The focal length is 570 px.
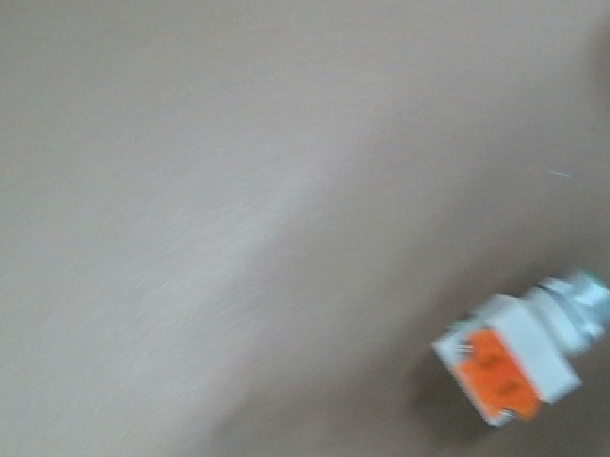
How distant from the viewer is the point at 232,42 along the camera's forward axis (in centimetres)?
22.9

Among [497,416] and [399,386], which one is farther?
[399,386]

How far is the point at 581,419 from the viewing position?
0.721 feet

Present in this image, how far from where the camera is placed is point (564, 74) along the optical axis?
0.221m

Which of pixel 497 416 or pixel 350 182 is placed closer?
pixel 497 416

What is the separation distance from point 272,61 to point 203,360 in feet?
0.399

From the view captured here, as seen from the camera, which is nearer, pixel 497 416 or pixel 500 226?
pixel 497 416

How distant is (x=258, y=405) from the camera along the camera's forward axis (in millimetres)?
228

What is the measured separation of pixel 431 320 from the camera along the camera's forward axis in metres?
0.224

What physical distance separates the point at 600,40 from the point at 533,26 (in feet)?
0.091

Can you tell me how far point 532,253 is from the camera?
22.2 centimetres

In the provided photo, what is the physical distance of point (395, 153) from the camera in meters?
0.225

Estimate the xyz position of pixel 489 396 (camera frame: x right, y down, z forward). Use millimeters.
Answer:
(64, 58, 185)

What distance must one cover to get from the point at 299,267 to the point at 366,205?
3.6 centimetres

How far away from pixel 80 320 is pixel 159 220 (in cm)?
5.1

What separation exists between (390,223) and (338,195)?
0.024 metres

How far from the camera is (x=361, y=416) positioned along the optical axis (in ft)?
0.739

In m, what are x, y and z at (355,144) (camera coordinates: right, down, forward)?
(0.021, -0.033, 0.226)

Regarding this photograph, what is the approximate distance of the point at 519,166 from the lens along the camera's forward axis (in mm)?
222

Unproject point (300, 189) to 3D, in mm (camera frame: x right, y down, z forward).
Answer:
(-1, -15, 227)

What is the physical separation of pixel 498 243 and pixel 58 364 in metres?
0.184
